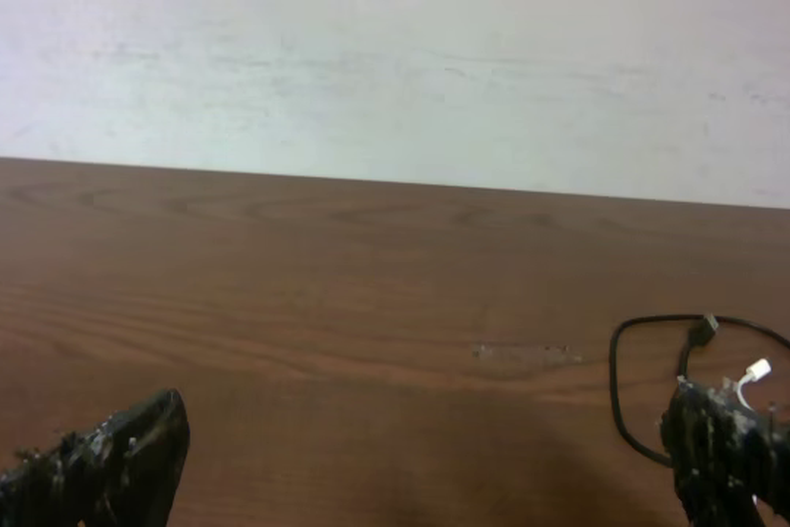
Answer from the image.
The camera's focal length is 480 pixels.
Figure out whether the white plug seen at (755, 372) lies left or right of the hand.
right

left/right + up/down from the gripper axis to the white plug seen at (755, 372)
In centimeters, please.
right: 24.5 cm, down: 14.5 cm

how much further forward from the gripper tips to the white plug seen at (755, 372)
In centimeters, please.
20.9 cm

